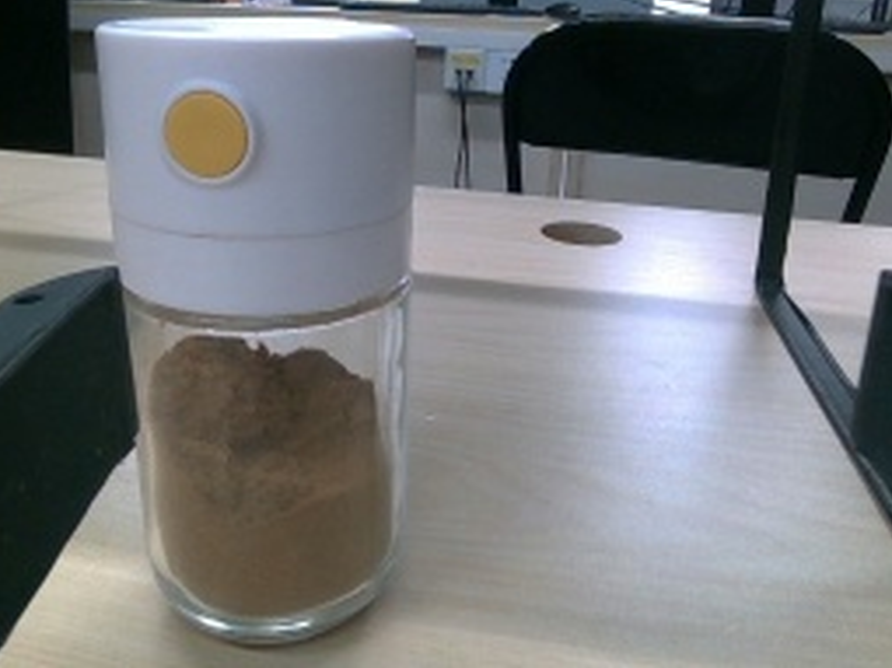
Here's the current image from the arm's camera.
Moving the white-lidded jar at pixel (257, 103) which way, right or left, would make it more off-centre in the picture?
Left
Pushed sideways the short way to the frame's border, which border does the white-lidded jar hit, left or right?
Left
